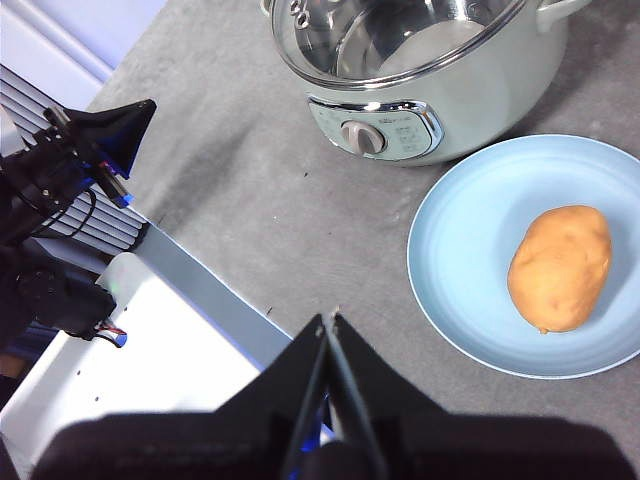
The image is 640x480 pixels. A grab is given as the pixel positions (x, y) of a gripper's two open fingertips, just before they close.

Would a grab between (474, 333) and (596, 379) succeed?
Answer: No

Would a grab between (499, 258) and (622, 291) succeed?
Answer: Yes

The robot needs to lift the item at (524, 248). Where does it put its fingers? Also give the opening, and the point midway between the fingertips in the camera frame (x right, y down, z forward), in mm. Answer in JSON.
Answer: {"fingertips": [[503, 252], [620, 292]], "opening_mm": 81, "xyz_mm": [170, 24, 334]}

